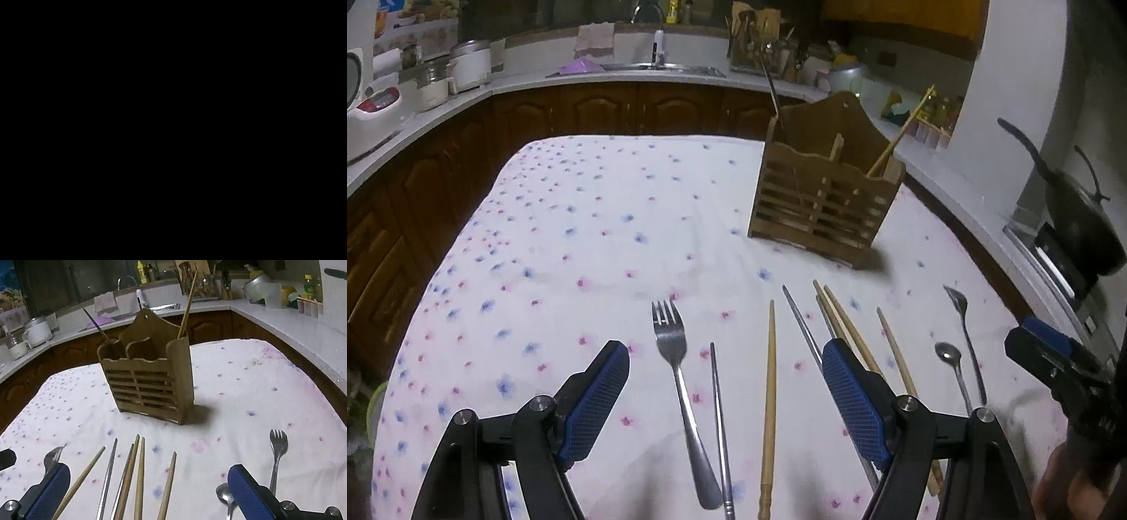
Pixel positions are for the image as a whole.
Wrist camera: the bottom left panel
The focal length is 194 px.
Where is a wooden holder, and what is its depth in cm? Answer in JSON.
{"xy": [150, 382], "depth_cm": 30.4}
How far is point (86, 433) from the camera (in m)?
0.355
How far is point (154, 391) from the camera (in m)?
0.311
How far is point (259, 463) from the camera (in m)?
0.215
